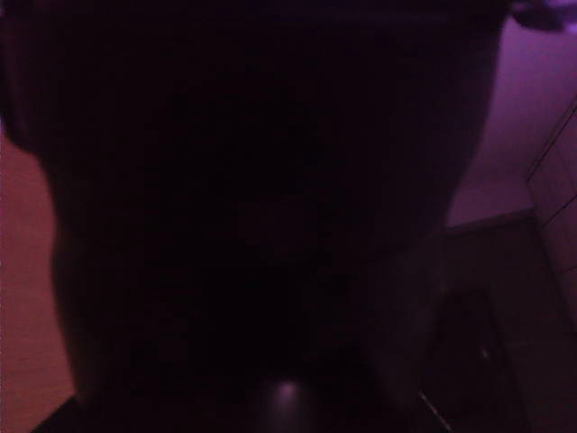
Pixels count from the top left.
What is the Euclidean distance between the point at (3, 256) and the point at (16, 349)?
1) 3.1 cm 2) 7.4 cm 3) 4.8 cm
2) 7.4 cm
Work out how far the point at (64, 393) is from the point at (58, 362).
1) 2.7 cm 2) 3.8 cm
1) 2.7 cm
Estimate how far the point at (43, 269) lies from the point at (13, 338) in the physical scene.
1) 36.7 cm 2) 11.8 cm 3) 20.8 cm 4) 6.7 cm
4) 6.7 cm
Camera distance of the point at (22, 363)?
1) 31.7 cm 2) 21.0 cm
1) 31.7 cm
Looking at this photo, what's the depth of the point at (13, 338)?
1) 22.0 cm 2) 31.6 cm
2) 31.6 cm
